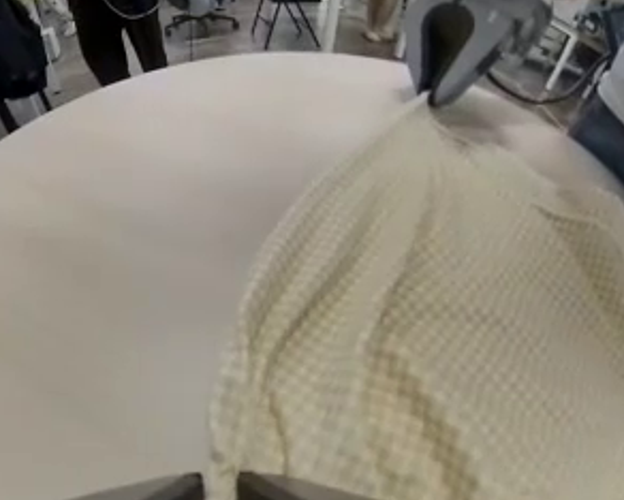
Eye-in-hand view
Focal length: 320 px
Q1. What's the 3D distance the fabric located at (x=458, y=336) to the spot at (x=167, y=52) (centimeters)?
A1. That's roughly 276.3 cm.

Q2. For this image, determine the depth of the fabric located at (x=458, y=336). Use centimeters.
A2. Roughly 17.5 cm.

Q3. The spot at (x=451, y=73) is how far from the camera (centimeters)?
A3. The spot at (x=451, y=73) sits about 28.6 cm away.

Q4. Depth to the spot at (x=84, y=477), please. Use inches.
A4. Roughly 3.5 in from the viewpoint.

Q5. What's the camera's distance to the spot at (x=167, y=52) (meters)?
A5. It's roughly 2.170 m from the lens.

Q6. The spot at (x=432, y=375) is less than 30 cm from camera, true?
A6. yes

